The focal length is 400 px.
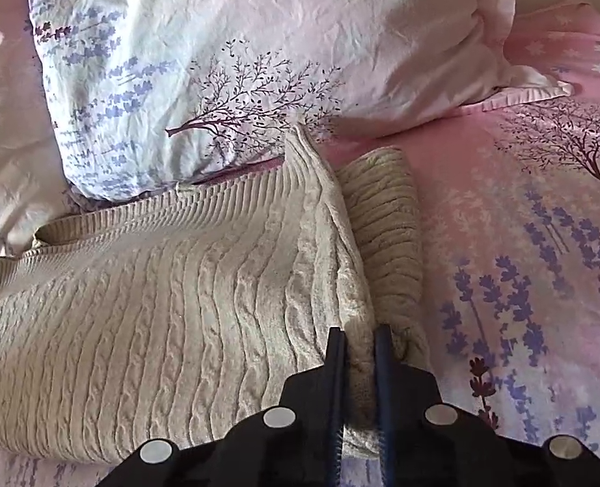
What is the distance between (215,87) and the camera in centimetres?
27.4

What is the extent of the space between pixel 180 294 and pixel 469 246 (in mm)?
161

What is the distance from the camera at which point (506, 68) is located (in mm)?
305

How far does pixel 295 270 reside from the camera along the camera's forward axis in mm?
203

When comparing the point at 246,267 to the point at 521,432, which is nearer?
the point at 521,432

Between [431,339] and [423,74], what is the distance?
0.194 m

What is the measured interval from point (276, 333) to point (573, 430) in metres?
0.132

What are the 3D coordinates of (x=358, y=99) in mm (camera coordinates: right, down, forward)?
(39, -101, 267)

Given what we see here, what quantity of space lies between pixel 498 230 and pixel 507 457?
160 millimetres

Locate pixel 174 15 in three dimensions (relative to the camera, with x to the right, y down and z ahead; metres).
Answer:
(-0.097, -0.163, 0.248)

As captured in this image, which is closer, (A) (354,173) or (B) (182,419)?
(B) (182,419)

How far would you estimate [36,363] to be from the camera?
22.8 centimetres

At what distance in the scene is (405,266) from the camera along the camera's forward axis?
180 mm

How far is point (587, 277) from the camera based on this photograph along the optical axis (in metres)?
0.154

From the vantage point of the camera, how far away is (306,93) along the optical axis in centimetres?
26.7

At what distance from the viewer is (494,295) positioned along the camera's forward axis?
0.172m

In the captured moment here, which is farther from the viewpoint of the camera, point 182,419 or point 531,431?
point 182,419
